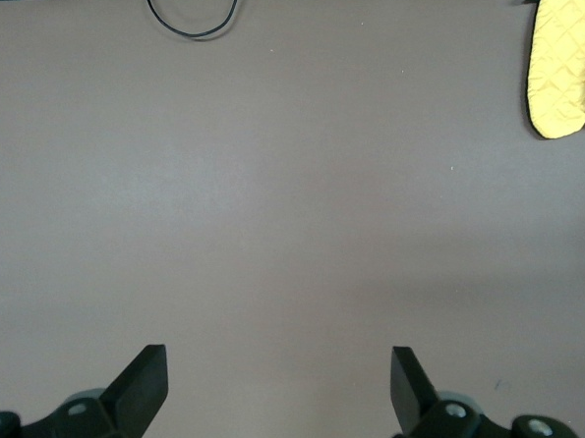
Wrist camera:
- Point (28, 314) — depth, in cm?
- ~65.7 centimetres.
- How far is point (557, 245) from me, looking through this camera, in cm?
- ~61.9 centimetres.
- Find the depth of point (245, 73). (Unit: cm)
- ~63.3 centimetres.
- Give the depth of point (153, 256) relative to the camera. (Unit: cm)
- ~64.6 centimetres.
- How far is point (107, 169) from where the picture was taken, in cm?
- ~64.5 centimetres.
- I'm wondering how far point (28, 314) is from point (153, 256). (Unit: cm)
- ~24.2 centimetres.
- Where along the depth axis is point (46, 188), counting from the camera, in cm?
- ~65.0 centimetres.
